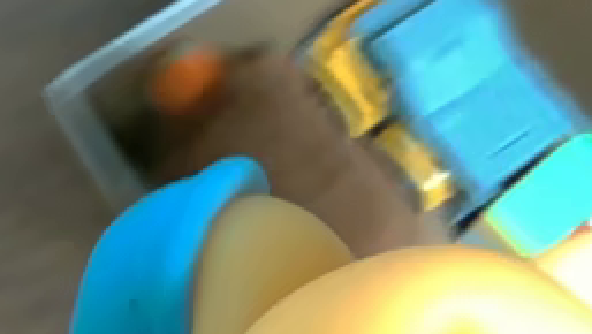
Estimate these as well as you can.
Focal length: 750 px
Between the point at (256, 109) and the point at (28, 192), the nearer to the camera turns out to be the point at (256, 109).
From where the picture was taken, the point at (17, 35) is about 35.7 cm away.
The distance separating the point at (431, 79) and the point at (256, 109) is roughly 6.4 cm.
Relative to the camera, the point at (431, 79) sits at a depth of 27.1 cm.
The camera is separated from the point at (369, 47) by 27.2 cm.
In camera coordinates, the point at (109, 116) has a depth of 25.6 cm.
